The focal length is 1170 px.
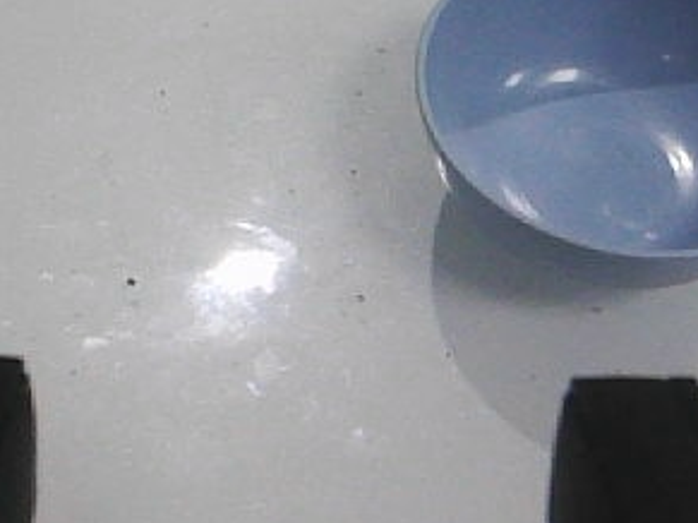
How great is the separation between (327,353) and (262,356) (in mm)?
21

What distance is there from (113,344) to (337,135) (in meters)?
0.11

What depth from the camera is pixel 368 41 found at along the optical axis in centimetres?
45.7

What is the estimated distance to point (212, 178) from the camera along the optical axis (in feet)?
1.38

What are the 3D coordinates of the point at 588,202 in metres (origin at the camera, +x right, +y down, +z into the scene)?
(0.084, -0.021, 0.415)

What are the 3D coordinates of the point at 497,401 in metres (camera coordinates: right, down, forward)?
(0.047, 0.044, 0.378)

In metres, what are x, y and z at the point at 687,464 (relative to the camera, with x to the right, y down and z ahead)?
(0.028, 0.016, 0.099)

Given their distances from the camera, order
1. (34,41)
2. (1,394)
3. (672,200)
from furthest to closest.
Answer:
1. (34,41)
2. (672,200)
3. (1,394)

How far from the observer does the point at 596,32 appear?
1.409ft

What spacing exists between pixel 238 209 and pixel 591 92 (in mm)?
138

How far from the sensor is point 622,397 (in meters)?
0.11

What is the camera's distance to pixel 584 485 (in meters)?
0.10

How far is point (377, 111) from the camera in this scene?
439mm

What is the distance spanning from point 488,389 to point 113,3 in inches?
8.59

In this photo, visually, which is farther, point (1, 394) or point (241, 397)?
point (241, 397)

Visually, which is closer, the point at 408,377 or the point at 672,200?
the point at 408,377

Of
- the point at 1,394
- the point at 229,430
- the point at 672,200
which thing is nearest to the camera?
the point at 1,394

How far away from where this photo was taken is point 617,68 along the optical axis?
433 millimetres

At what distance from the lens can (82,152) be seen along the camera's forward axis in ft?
1.40

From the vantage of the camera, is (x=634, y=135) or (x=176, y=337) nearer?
(x=176, y=337)

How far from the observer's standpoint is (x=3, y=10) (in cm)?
46.3

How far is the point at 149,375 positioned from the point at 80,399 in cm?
2.3

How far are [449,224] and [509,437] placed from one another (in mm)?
80
